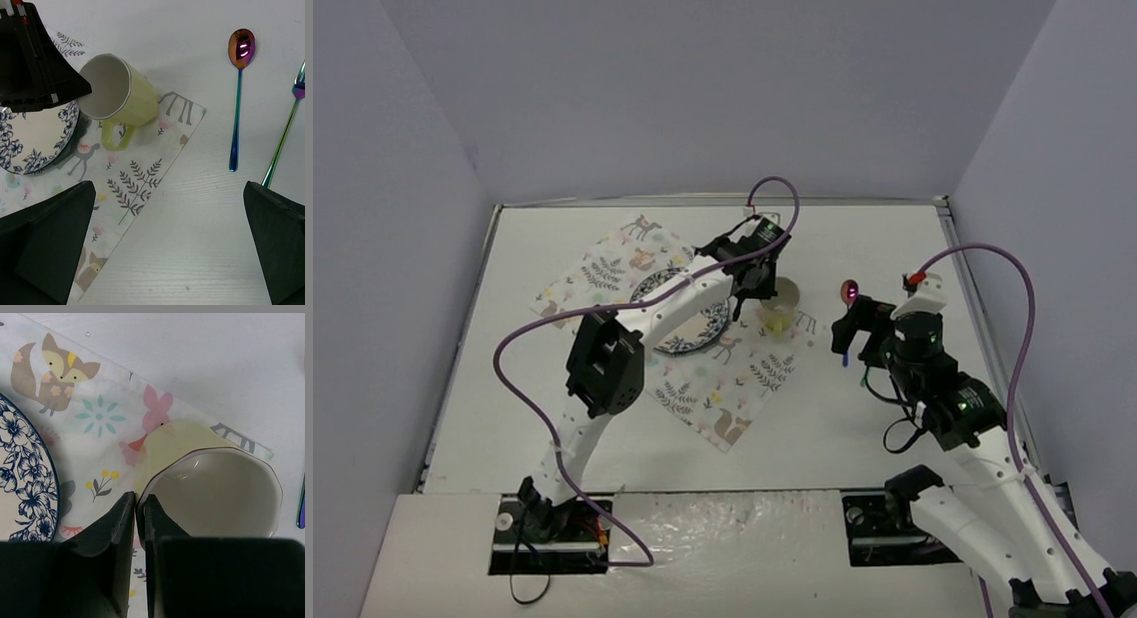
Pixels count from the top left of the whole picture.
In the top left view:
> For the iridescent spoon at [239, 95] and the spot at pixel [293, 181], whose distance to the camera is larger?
The iridescent spoon at [239, 95].
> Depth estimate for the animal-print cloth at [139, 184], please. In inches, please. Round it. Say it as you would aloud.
Fifteen inches.
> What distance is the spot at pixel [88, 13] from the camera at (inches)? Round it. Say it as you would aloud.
Twenty inches.
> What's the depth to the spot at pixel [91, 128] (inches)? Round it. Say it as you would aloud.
Seventeen inches.
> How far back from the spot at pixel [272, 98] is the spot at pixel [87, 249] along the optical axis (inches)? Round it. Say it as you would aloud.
Two inches.
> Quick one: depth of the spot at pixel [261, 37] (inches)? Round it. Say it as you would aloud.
Fourteen inches.
